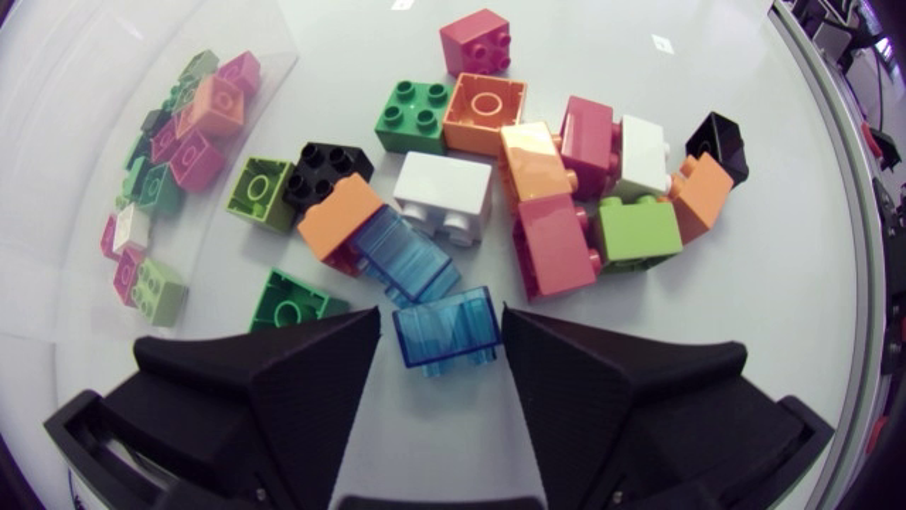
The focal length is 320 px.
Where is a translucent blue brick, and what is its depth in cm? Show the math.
Position in the image: (446, 329)
Edge pixels: (399, 345), (496, 321)
Size in the image = sqrt((496 - 399)**2 + (345 - 321)**2) = 100 px
Physical size ~ 3.3 cm
Depth = focal length * physical size / size in the image = 320 * 3.3 / 100 = 10.6 cm
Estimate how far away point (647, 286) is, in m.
0.12
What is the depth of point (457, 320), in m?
0.10
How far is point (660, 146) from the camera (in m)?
0.10
